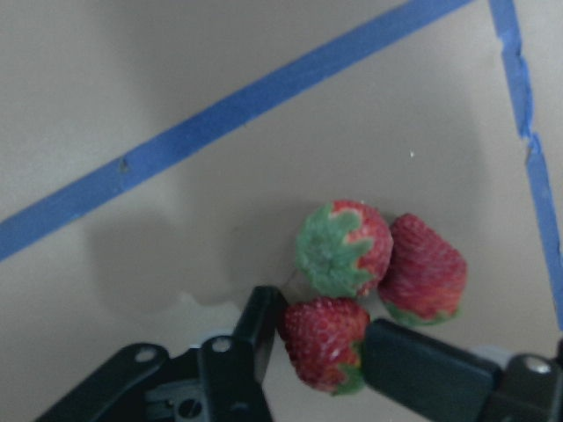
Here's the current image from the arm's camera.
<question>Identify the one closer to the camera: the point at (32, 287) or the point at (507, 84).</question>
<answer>point at (32, 287)</answer>
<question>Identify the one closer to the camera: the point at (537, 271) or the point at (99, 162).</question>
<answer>point at (99, 162)</answer>
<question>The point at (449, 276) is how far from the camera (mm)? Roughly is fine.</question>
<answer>137</answer>
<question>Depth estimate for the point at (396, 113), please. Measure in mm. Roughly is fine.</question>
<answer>143</answer>
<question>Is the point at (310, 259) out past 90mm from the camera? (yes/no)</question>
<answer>yes</answer>
